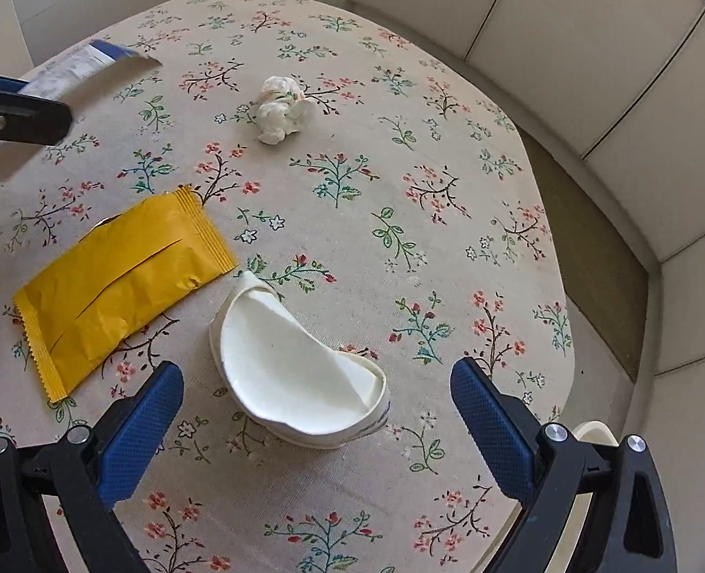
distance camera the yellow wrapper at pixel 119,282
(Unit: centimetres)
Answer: 13.5 cm
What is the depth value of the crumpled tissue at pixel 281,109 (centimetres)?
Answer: 18.8 cm
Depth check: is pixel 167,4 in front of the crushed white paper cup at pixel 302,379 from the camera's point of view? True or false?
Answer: False
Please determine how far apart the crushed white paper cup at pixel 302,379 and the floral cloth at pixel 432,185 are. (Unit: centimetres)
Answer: 18.9 cm
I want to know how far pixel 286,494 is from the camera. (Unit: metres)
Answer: 0.136 m
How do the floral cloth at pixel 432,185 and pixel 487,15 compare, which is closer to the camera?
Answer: The floral cloth at pixel 432,185
